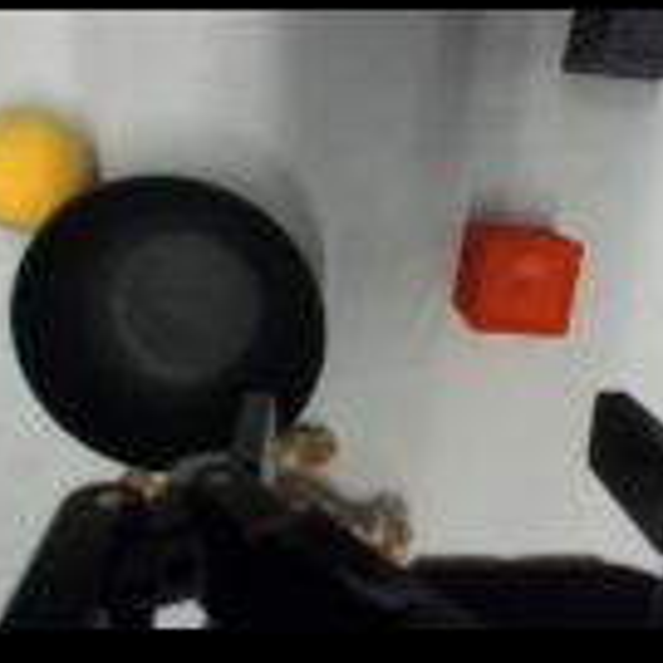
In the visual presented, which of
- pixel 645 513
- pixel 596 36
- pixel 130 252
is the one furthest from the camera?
pixel 130 252

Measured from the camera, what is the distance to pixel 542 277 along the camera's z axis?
0.34 meters

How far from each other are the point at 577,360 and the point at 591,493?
105 mm

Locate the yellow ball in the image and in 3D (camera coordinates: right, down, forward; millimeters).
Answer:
[27, 164], at (-159, -87, 309)

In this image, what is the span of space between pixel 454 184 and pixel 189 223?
16.5 centimetres

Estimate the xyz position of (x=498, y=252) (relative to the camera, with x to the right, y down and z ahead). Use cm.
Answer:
(9.2, -4.4, 32.9)

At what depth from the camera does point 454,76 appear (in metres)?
0.35

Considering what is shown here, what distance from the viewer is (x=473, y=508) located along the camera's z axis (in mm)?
433

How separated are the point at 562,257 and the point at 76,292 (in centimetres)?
28.4

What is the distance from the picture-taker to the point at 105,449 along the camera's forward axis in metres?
0.35

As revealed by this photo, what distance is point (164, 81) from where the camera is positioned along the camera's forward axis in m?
0.35

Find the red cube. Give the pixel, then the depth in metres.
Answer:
(518, 277), 0.334 metres

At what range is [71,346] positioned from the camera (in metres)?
0.36

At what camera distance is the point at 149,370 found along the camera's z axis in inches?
15.45

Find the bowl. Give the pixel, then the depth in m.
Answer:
(164, 316), 0.385 m

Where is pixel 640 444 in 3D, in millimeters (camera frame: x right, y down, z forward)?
(66, 24, 128)

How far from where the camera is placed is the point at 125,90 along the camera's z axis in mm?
348

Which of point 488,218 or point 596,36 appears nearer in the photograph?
point 596,36

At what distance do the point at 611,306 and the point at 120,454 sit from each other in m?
0.32

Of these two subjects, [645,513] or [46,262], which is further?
[46,262]

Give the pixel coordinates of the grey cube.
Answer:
(640, 41)
